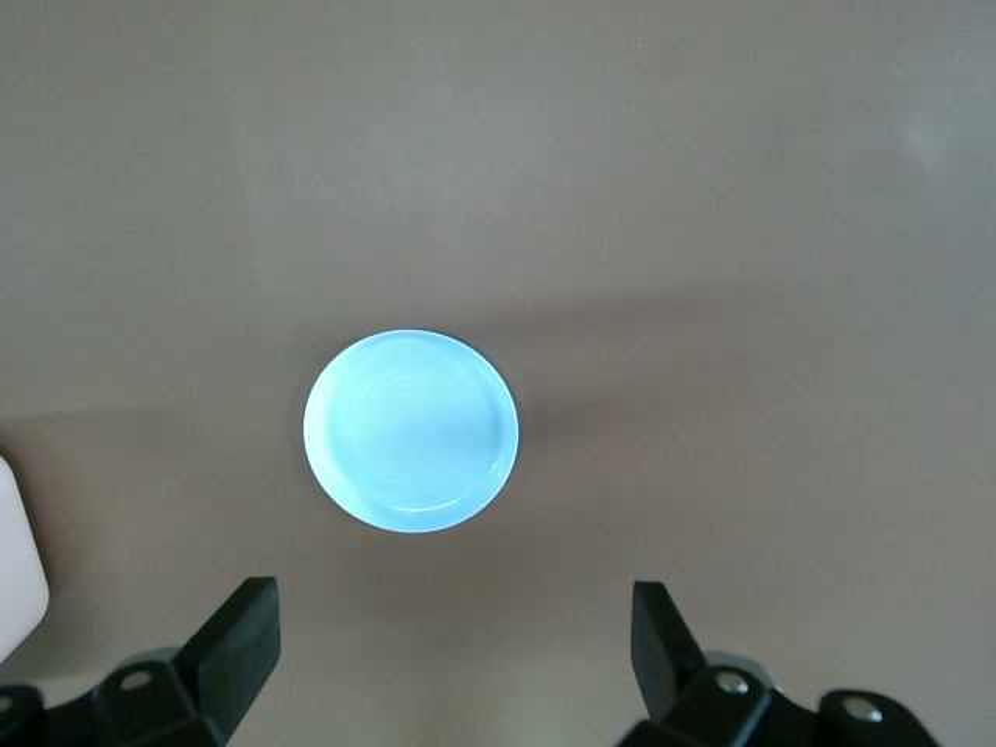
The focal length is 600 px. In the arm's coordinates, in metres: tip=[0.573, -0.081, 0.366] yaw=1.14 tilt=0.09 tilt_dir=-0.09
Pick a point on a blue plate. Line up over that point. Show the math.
Blue plate: pixel (410, 413)
Spot straight below the gripper: (471, 361)
Error right in the picture ≈ -0.056 m
Error up in the picture ≈ -0.046 m
Picture right, in the arm's axes = (cos(yaw), sin(yaw)) = (cos(1.14), sin(1.14)) = (0.418, 0.909)
Picture up, in the arm's axes = (-sin(yaw), cos(yaw)) = (-0.909, 0.418)
Move = error right · picture right + error up · picture up = -0.056 · (0.418, 0.909) + (-0.046) · (-0.909, 0.418) = (0.018, -0.070) m
New position = tip + move = (0.573, -0.081) + (0.018, -0.070) = (0.591, -0.151) m
Length of the move = √(0.018² + (-0.070)²) = 0.072 m
Lined up before the move (within 0.02 m)? 0.072 ≥ 0.02, so no
